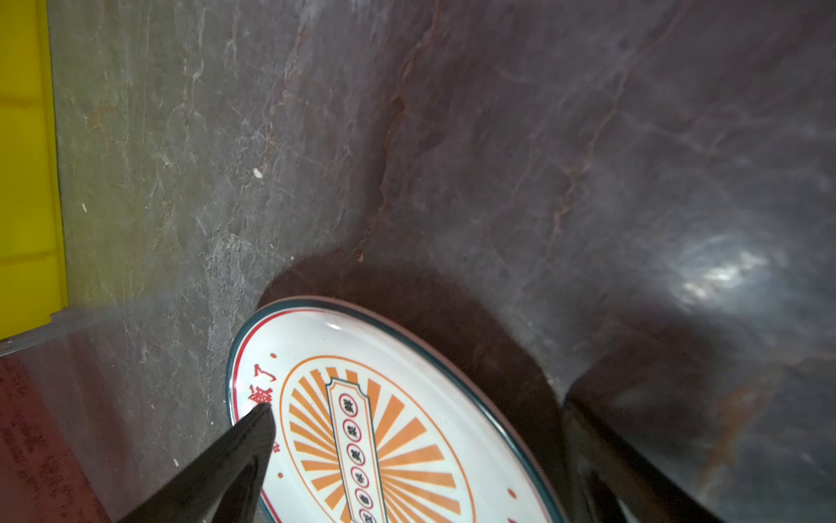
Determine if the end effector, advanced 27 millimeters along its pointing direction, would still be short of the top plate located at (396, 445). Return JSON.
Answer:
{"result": false}
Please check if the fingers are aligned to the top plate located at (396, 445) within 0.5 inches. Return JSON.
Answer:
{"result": false}
